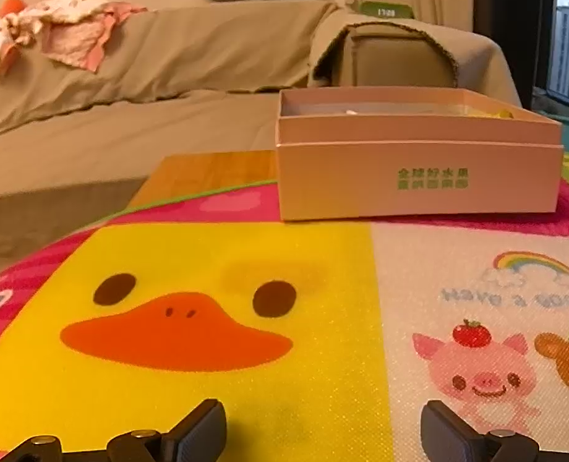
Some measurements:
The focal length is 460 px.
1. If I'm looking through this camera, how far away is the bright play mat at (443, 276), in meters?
Roughly 0.226 meters from the viewpoint.
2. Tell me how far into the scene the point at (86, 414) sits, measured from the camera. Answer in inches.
Close to 6.4 inches.
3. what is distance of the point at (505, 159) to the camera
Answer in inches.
The point at (505, 159) sits about 10.3 inches away.
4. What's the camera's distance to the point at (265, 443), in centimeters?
Estimated at 14.1 centimeters.
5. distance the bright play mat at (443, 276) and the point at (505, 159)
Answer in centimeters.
The distance is about 9.5 centimeters.
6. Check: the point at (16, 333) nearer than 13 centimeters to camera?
No
